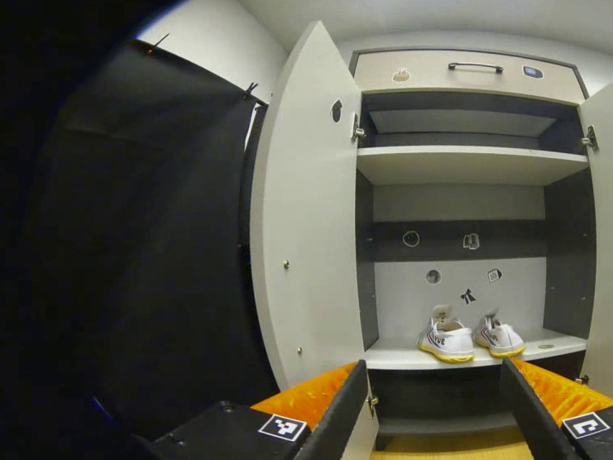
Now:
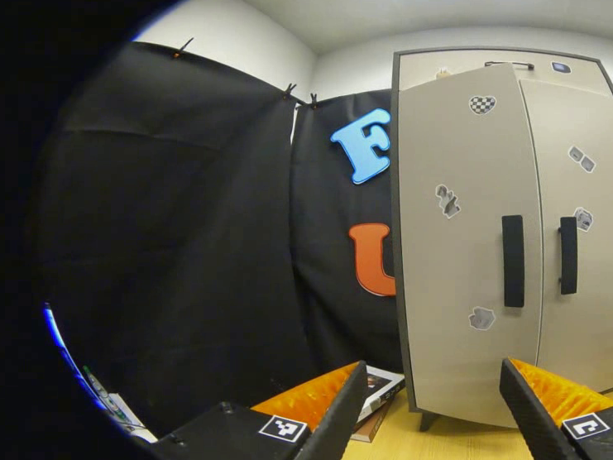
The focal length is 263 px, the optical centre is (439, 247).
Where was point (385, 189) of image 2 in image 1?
hidden
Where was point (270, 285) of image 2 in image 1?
[220, 294]
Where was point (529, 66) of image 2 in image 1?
[497, 69]
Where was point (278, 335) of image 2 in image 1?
[229, 347]
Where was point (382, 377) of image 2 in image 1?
hidden
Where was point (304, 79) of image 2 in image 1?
[269, 78]
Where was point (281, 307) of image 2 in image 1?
[231, 318]
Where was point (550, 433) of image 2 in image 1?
on the gripper
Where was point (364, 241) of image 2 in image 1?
hidden
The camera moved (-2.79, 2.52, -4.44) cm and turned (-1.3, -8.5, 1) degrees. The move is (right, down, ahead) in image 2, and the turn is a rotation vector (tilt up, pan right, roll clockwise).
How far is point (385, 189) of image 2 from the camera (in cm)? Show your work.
Same point in image 1: hidden, so can't triangulate
Depth ≈ 96.1 cm
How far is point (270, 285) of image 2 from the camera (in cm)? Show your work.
Same point in image 1: (220, 294)
Lens distortion: too large to triangulate
Depth ≈ 79.5 cm
